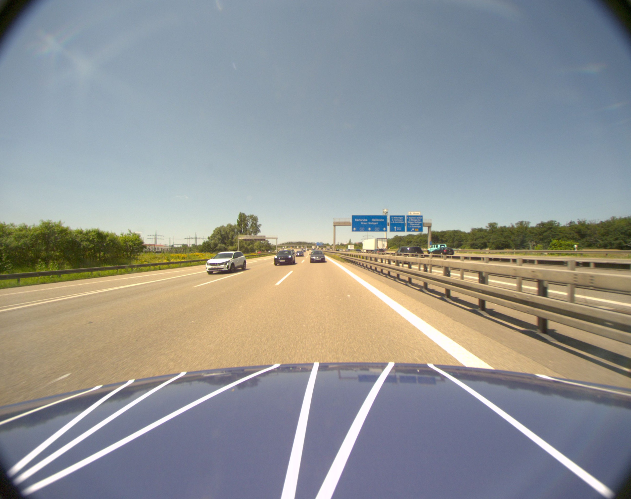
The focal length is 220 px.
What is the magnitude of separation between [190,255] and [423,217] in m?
54.8

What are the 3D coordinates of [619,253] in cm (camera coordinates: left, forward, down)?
(-2726, 1995, 12)

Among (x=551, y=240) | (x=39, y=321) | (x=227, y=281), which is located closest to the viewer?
(x=39, y=321)

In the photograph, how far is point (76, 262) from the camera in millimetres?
21626

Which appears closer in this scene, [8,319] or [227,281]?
[8,319]

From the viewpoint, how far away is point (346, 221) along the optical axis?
2252 inches

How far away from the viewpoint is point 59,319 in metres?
6.09

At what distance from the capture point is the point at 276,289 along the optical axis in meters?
9.63

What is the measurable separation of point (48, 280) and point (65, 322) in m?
14.5

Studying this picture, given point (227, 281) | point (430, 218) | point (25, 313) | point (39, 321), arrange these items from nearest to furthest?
point (39, 321) < point (25, 313) < point (227, 281) < point (430, 218)

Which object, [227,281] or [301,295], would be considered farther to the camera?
[227,281]

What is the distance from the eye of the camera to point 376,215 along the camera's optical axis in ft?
183

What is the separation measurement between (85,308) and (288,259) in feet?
54.0

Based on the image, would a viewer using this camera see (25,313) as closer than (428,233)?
Yes

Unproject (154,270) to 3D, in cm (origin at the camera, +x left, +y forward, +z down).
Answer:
(1655, 2262, 190)

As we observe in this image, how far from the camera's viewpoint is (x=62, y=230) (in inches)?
746

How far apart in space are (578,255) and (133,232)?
52031 mm

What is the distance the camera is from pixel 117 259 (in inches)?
1014

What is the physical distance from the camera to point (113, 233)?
22874mm

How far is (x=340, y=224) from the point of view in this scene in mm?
56219

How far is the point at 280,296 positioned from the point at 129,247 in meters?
30.2

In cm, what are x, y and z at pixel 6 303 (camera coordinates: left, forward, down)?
(1180, 844, 197)

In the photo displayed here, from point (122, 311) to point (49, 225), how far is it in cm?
2034
